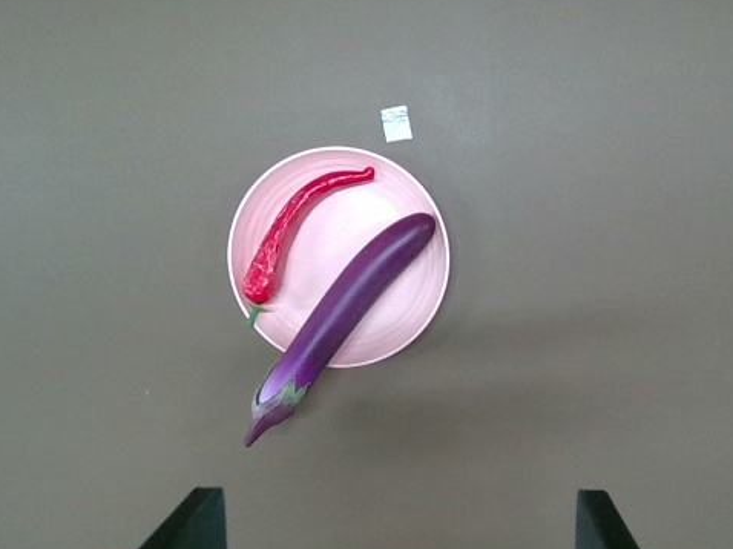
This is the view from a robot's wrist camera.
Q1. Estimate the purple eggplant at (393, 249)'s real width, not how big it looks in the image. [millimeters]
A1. 38 millimeters

